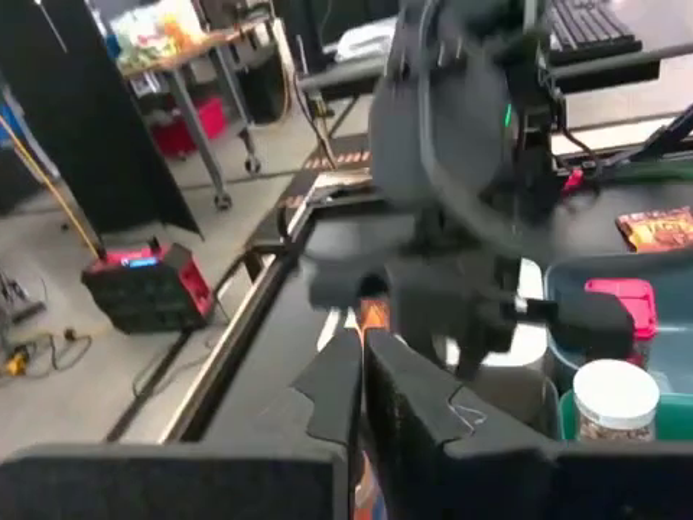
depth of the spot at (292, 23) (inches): 43
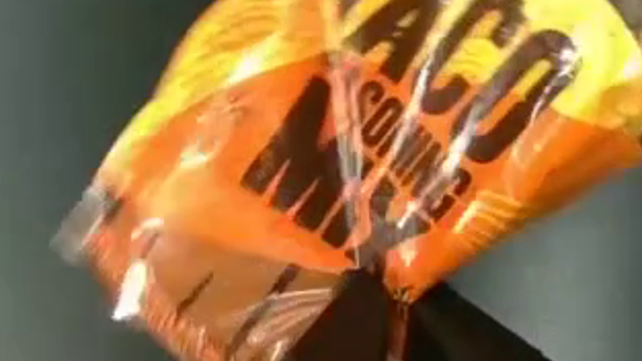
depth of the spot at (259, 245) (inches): 4
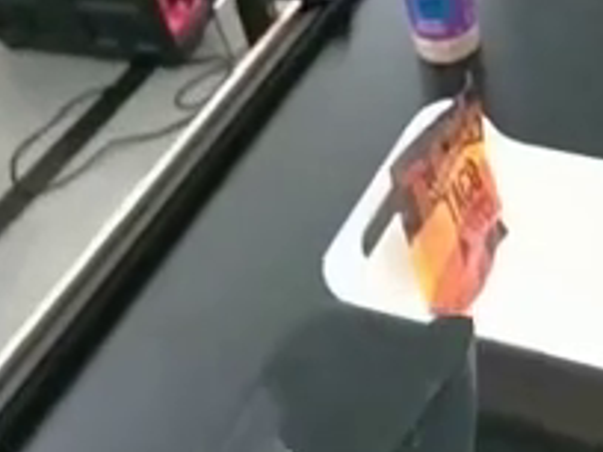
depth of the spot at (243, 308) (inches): 23
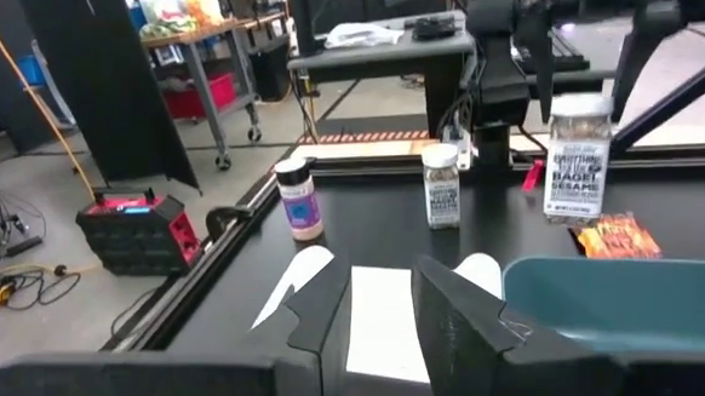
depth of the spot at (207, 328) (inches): 18
